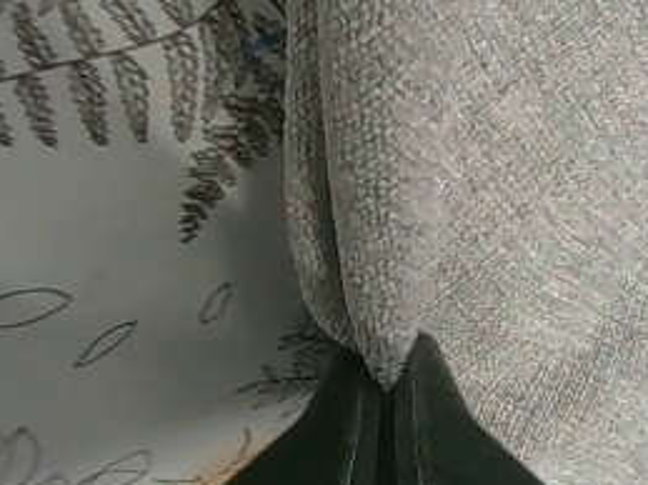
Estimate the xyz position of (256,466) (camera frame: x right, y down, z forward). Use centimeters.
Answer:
(-0.6, 2.1, 9.4)

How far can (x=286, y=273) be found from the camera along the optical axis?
0.447 feet

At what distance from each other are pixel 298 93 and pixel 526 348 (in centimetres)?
6.9

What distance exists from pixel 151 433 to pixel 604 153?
79mm

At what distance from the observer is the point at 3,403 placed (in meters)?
0.124

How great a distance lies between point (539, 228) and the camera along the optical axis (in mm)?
149

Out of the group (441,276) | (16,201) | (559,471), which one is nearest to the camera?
(16,201)

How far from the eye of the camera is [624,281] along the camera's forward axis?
0.553 feet

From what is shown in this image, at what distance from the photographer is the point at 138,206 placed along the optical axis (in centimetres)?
11.9

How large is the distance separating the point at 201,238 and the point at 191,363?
0.067 feet

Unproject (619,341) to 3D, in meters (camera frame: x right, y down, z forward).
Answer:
(0.055, 0.018, 0.179)

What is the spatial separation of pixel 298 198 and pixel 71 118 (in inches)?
1.21

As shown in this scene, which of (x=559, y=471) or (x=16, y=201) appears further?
(x=559, y=471)

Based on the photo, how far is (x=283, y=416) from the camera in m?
0.152

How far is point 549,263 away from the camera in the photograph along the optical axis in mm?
155

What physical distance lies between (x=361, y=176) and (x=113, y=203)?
29 millimetres

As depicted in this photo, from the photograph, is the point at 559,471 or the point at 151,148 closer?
the point at 151,148

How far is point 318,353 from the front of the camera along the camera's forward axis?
0.148 metres

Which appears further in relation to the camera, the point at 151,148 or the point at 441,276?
the point at 441,276

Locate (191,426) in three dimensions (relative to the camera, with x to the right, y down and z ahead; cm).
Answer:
(-1.9, 2.6, 14.3)

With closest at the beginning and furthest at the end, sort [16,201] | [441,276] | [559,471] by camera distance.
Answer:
[16,201] < [441,276] < [559,471]

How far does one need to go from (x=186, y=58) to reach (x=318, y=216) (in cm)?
2.7

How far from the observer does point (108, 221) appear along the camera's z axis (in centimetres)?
11.8
